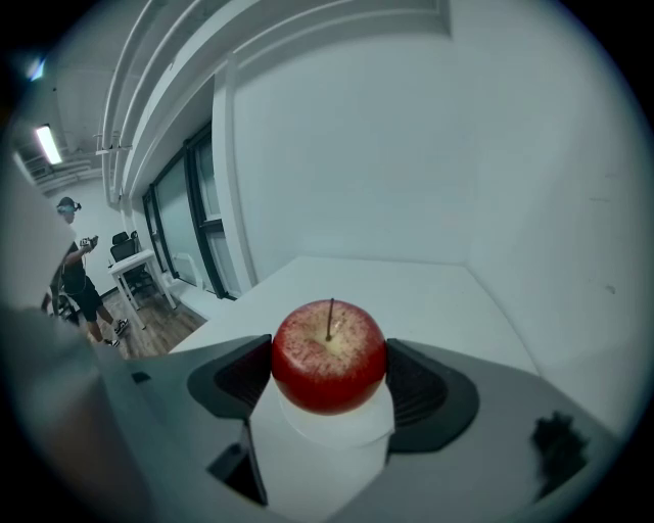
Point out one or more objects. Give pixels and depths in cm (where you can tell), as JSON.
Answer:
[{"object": "plate", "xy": [325, 427]}, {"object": "apple", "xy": [329, 352], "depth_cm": 6.6}]

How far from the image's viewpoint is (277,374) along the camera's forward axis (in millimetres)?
67

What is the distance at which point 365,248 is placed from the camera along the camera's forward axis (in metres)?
0.532

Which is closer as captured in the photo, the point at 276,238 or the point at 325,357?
the point at 325,357

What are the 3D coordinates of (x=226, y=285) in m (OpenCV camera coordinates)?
(-1.136, 0.260, 1.517)

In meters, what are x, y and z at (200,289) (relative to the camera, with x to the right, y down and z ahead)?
(-1.721, 0.371, 1.707)

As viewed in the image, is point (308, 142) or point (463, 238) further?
point (308, 142)

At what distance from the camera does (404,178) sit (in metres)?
0.400

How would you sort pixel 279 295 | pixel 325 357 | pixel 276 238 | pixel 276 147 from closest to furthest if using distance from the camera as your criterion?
1. pixel 325 357
2. pixel 279 295
3. pixel 276 147
4. pixel 276 238

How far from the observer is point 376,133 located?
0.372m

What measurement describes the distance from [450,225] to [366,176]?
0.304 m

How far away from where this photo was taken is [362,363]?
0.212 feet

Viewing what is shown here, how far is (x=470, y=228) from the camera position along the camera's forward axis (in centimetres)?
37.6

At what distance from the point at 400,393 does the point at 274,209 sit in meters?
0.664

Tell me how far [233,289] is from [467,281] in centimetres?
183.7

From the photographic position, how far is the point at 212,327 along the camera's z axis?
0.865ft

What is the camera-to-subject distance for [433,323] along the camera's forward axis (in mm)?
244

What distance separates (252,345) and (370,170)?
1.678 feet
